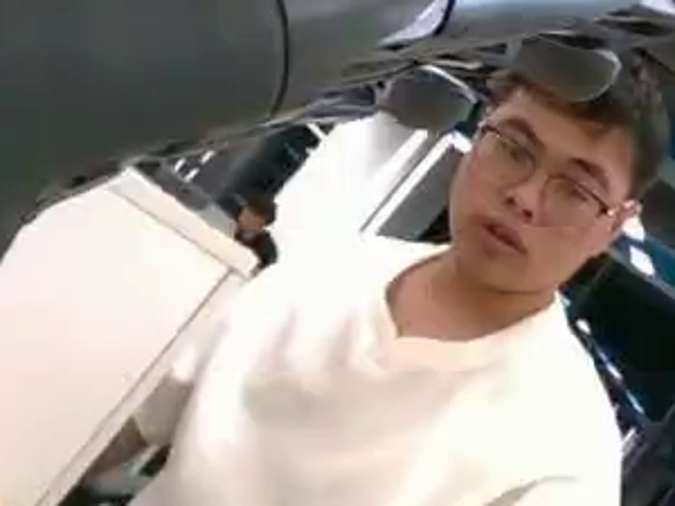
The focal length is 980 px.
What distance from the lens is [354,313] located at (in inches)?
38.99

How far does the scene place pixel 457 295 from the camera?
95.3 centimetres

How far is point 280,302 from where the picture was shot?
1049 millimetres

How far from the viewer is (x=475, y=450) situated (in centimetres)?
87.0
